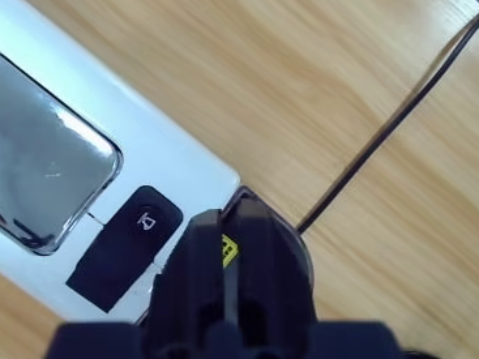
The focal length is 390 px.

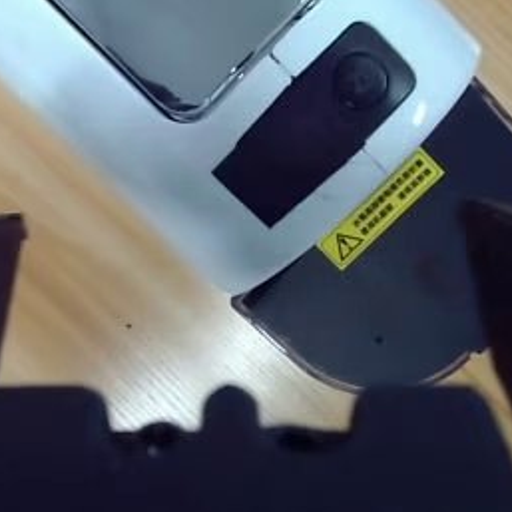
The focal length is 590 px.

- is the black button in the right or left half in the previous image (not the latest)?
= left
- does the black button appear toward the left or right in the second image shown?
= right
